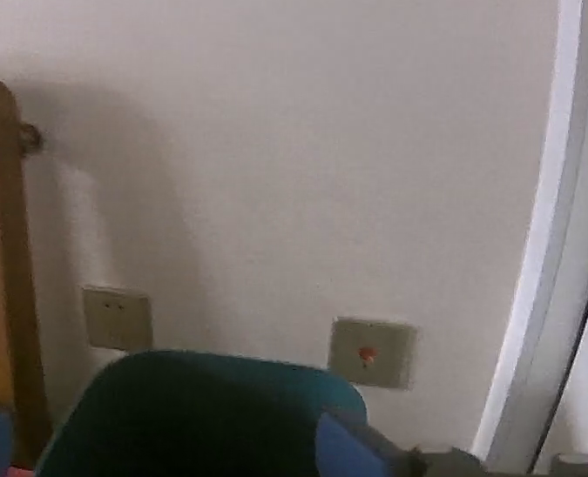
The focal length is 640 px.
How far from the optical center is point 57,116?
61.4 centimetres

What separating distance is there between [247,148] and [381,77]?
0.145m

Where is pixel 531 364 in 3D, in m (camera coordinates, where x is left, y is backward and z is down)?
(-0.238, -0.588, 0.119)

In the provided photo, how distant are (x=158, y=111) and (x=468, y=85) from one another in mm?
295

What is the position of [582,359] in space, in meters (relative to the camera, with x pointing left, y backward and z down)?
(-0.273, -0.543, 0.106)

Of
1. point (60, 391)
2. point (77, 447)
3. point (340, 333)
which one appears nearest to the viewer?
point (77, 447)

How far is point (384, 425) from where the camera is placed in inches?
28.23

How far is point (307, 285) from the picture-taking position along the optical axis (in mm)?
657

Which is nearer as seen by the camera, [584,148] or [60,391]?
[584,148]

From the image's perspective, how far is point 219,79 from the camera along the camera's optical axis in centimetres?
57.9

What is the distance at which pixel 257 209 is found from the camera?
0.630 meters

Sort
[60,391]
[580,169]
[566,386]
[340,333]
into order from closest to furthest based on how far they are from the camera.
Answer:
[580,169]
[566,386]
[340,333]
[60,391]

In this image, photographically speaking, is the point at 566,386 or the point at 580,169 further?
the point at 566,386

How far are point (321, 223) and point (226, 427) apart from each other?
0.715 feet

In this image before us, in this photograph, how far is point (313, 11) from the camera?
0.543 m

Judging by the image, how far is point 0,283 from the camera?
1.920ft

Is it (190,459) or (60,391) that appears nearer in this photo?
(190,459)

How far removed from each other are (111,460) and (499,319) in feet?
1.344

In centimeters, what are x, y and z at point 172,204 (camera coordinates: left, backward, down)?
(12.4, -64.0, -3.5)

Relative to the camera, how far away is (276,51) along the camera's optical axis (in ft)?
1.845

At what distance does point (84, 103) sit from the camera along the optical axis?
23.81 inches

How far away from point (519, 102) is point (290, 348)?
1.160ft

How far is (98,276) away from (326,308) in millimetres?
257
